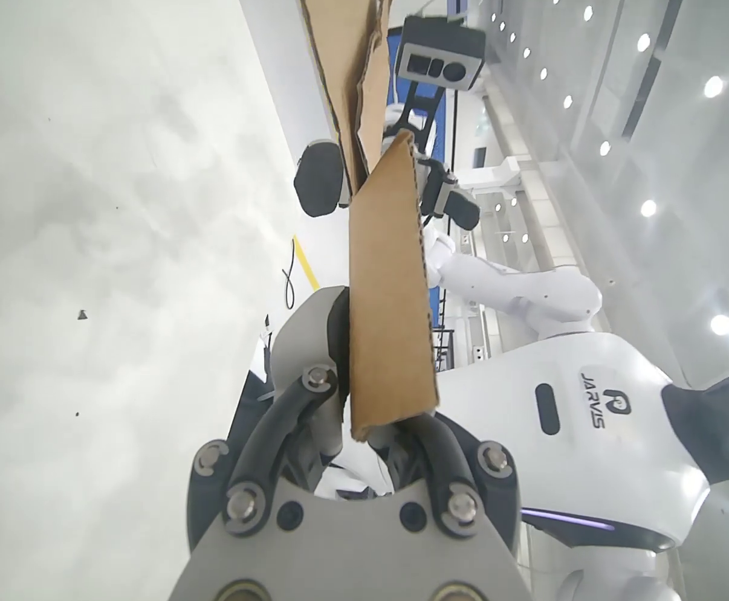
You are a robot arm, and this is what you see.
Q: How far back from the lens is point (x=529, y=104)?
A: The camera depth at point (x=529, y=104) is 580.5 centimeters.
Q: At what distance from the camera does point (x=590, y=289) appear?
A: Seen from the camera, point (x=590, y=289) lies at a depth of 50.9 centimeters.
Q: What is the distance between point (x=580, y=17) and point (x=590, y=289), measured point to point?
A: Between point (x=580, y=17) and point (x=590, y=289), the distance is 645.1 centimeters.
